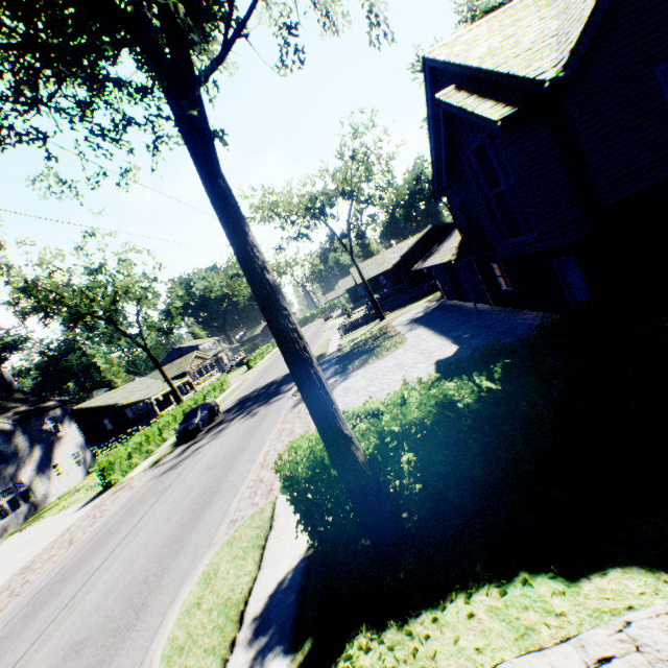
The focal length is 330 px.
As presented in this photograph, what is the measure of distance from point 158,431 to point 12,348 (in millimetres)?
51252

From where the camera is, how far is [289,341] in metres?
5.78

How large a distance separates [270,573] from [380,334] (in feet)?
70.9

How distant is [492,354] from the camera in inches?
274

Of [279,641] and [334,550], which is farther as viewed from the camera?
[334,550]

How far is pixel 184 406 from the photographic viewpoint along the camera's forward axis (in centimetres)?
3159

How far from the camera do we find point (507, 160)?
9.81 m

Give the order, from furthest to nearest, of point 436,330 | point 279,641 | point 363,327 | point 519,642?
point 363,327 > point 436,330 > point 279,641 > point 519,642

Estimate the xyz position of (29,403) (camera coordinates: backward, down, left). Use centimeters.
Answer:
(-3011, 626, 2743)

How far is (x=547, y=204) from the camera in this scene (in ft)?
30.3

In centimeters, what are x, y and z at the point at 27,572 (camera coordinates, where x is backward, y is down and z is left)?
(-1401, 1000, 1285)

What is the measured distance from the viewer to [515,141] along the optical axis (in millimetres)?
9133

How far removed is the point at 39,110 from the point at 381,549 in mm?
8128

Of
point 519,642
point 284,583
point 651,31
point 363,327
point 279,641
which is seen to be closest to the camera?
point 519,642

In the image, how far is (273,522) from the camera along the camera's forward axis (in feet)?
28.6

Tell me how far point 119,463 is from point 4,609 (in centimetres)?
1084

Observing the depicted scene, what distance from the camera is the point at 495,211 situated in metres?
11.8

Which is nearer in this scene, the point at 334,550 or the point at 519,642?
the point at 519,642

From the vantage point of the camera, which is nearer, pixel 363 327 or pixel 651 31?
pixel 651 31

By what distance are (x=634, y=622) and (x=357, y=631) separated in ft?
11.4

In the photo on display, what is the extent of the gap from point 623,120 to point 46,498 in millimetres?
39902

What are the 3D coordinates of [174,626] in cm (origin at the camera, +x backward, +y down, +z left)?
(-682, 598, 325)

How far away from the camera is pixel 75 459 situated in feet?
100
